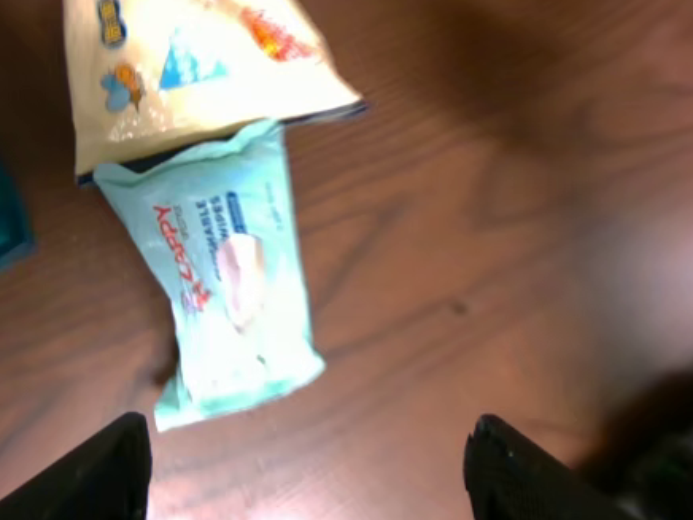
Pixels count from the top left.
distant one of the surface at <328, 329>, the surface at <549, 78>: surface at <549, 78>
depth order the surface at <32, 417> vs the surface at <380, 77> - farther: surface at <380, 77>
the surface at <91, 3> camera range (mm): 189
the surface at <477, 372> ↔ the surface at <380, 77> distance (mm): 176
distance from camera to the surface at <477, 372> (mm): 301
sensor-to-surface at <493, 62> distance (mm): 319
